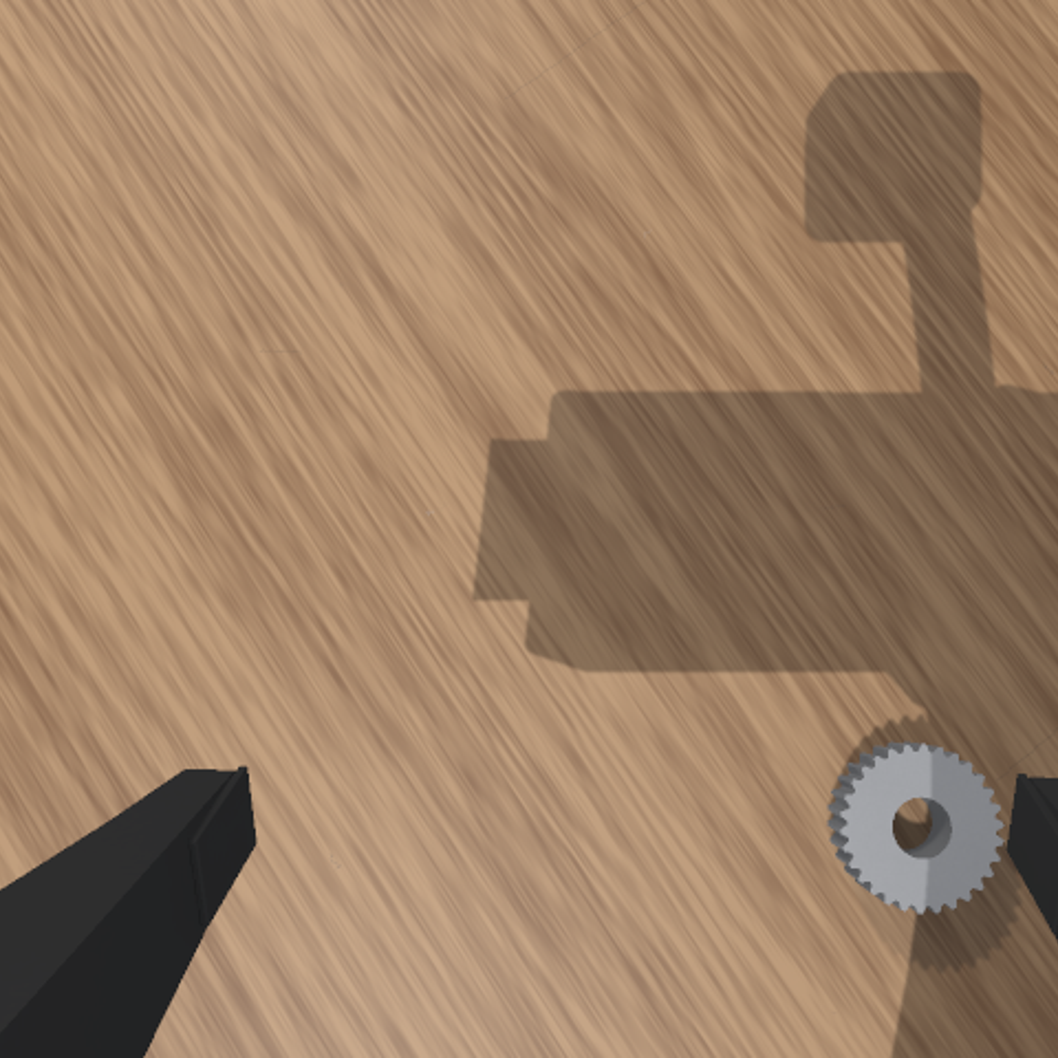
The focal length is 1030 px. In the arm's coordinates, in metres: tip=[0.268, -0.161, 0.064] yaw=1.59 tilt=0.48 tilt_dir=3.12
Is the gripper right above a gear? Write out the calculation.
Gear: pixel (946, 843)
Going straight down, the gripper lands at: (621, 752)
Gap right in the picture ≈ 0.070 m
Gap up in the picture ≈ -0.017 m
Picture right, in the arm's axes = (cos(yaw), sin(yaw)) = (cos(1.59), sin(1.59)) = (-0.019, 1.000)
Picture up, in the arm's axes = (-sin(yaw), cos(yaw)) = (-1.000, -0.019)
Move = gap right × picture right + gap up × picture up = 0.070 × (-0.019, 1.000) + (-0.017) × (-1.000, -0.019) = (0.016, 0.070) m
Target = tip + move = (0.268, -0.161) + (0.016, 0.070) = (0.284, -0.091) m
Distance to move = √(0.016² + 0.070²) = 0.072 m
Lined up (within 0.02 m)? 0.072 ≥ 0.02, so no
